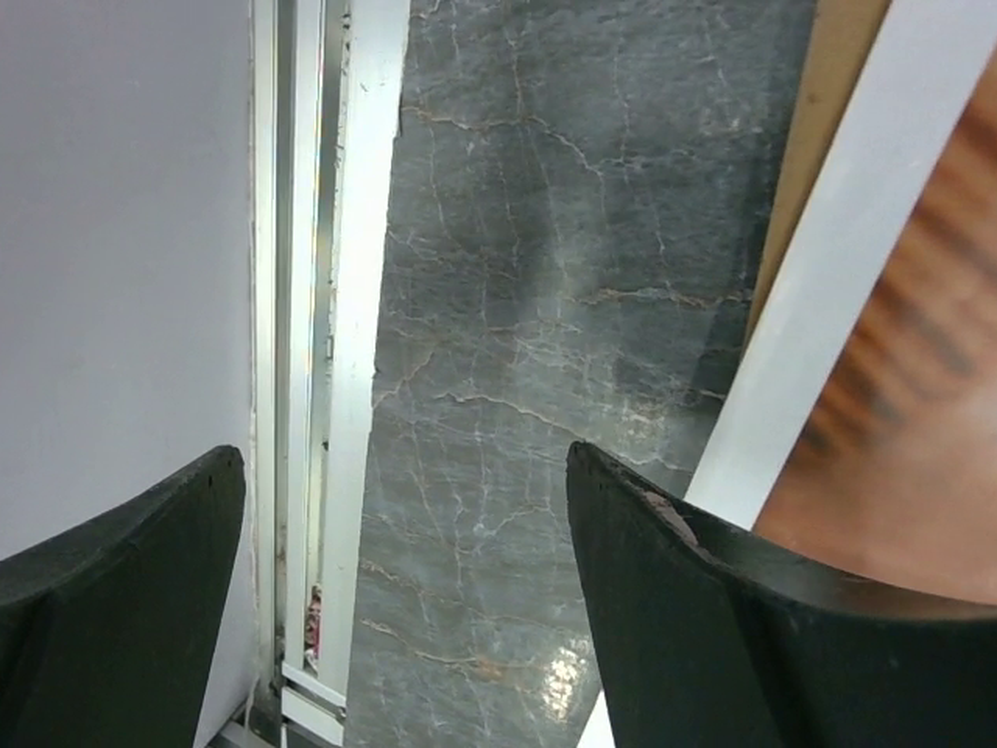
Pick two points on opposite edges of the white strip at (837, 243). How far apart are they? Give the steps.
True span ≈ 1.7 cm
Endpoints: (798, 224), (882, 266)
Span in pixels = sqrt((882 - 798)^2 + (266 - 224)^2) = 94 px
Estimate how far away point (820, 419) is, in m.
0.141
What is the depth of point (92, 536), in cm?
9.4
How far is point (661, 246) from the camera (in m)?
0.146
